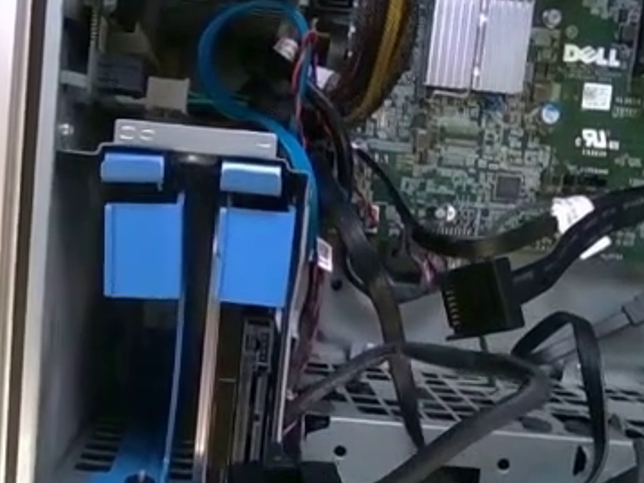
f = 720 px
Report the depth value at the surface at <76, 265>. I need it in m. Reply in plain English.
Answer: The surface at <76, 265> is at a depth of 0.215 metres.
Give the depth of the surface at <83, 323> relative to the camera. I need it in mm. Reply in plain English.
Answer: Measured from the camera, the surface at <83, 323> is 240 millimetres away.
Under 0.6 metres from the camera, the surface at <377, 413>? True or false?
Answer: True.
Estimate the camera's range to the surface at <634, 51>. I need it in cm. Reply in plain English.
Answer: The estimated depth of the surface at <634, 51> from the camera is 34.7 centimetres.
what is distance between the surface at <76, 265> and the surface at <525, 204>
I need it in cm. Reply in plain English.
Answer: In the real scene, the surface at <76, 265> and the surface at <525, 204> are separated by 21.6 centimetres, point to point.
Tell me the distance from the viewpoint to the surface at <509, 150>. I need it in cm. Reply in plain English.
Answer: The surface at <509, 150> appears at a camera distance of 34.3 centimetres.
